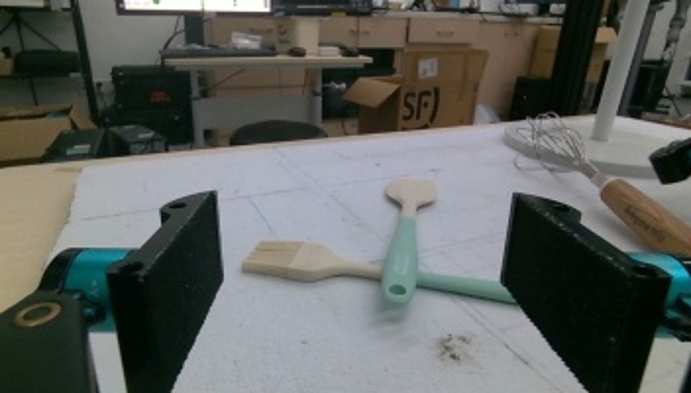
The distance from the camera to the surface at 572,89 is 1.47 metres.
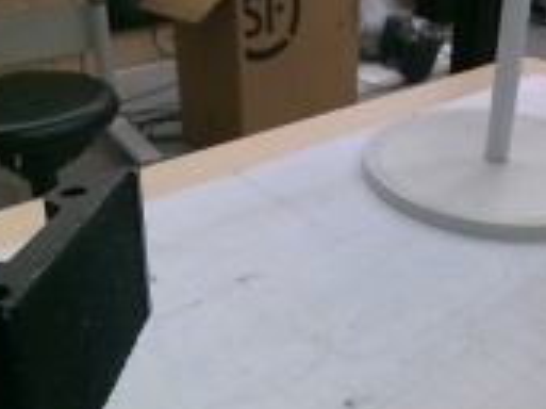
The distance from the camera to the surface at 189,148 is 2.11 metres.
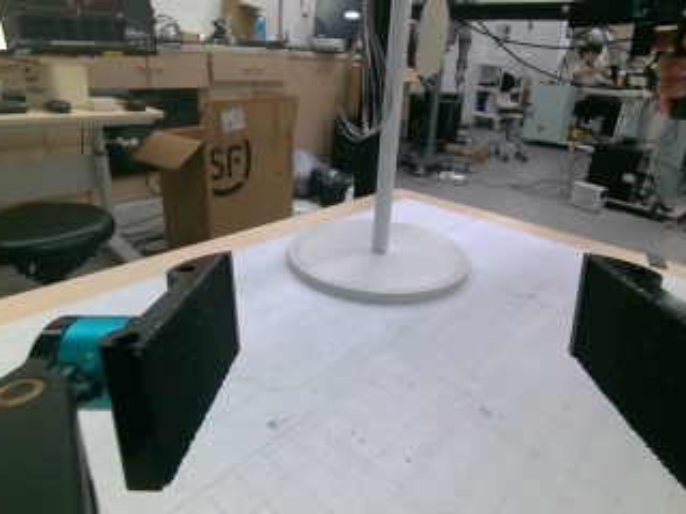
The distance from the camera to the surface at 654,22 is 0.37 metres.
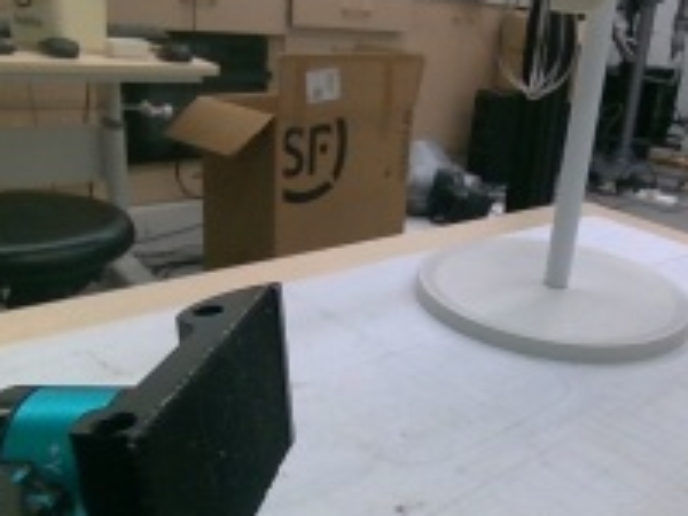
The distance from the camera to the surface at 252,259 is 1.98 metres.
